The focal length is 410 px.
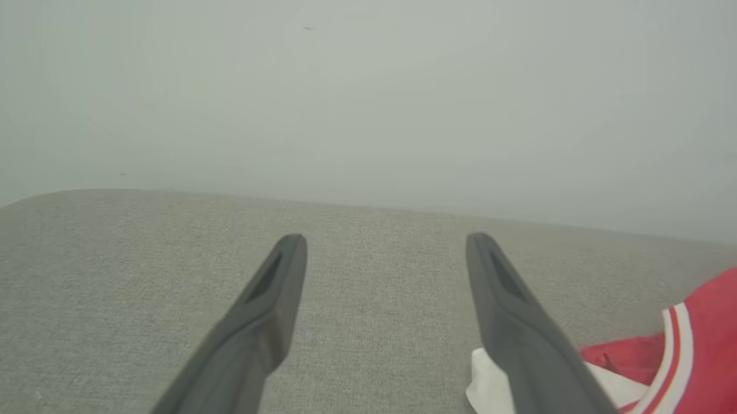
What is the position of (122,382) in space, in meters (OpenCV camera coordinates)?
(-0.136, 0.098, 0.228)

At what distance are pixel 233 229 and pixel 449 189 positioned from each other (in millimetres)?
335

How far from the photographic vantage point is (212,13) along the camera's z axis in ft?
1.675

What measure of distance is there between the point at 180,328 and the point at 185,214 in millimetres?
165

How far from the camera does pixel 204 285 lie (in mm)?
303

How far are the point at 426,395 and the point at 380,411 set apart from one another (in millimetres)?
28

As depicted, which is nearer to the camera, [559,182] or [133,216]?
[133,216]

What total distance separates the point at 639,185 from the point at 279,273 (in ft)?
2.182

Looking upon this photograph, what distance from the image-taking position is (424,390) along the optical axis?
231 mm

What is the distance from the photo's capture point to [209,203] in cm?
43.5

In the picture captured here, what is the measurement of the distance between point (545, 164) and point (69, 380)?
0.575 meters

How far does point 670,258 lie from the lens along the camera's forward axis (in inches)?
15.42

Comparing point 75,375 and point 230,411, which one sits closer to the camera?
point 230,411

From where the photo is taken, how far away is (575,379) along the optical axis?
0.060m

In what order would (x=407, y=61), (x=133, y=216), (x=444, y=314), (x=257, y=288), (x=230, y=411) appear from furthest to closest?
(x=407, y=61), (x=133, y=216), (x=444, y=314), (x=257, y=288), (x=230, y=411)

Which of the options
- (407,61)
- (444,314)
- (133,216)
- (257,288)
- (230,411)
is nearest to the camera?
(230,411)

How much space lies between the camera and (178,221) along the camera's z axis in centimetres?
38.8

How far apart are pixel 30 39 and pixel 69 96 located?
79 mm

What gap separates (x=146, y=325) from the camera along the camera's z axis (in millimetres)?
265

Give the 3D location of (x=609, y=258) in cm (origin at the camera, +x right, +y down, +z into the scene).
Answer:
(23.7, 5.1, 37.9)

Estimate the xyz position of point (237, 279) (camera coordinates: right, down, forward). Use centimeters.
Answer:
(-9.9, 5.5, 31.0)

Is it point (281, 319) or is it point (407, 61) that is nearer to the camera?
point (281, 319)

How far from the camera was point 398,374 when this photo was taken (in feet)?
0.790
